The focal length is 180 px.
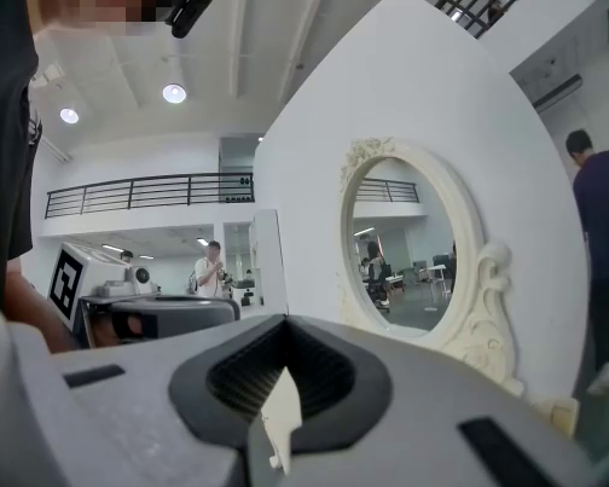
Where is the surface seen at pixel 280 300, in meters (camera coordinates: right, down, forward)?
(-0.256, 0.631, 1.981)

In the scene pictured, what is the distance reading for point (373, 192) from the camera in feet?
2.029

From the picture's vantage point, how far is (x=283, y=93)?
12.709ft

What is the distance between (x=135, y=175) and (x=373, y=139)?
521.6 cm

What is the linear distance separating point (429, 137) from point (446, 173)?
0.413 feet

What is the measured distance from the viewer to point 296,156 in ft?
4.334

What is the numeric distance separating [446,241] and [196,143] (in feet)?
17.342

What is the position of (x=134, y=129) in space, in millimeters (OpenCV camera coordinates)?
(-4391, -2862, 3063)

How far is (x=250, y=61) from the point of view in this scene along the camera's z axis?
2929mm

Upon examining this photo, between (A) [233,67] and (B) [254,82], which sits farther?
(B) [254,82]

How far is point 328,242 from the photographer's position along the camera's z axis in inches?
40.09

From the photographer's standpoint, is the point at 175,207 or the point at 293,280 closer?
the point at 293,280

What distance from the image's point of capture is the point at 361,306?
2.258ft

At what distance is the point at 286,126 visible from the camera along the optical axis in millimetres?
1482

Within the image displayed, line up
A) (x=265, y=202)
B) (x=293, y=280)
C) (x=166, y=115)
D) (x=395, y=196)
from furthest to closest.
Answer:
1. (x=166, y=115)
2. (x=265, y=202)
3. (x=293, y=280)
4. (x=395, y=196)

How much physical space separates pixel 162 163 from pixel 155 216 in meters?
1.415

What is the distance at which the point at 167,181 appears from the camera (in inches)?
133.46

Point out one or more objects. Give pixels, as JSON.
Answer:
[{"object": "mirror", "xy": [401, 245]}, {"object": "person", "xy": [605, 233]}]
